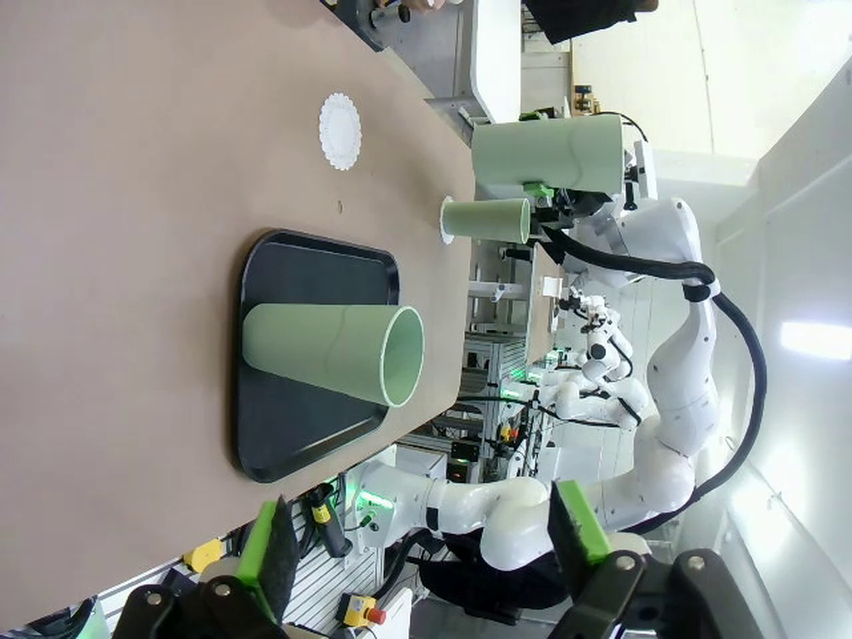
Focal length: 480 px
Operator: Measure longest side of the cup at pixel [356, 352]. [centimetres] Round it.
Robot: I'd put the cup at pixel [356, 352] at 17 cm.
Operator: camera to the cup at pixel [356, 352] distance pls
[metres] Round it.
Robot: Looks like 0.37 m.
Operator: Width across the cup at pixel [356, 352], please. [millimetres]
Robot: That'd be about 71 mm.
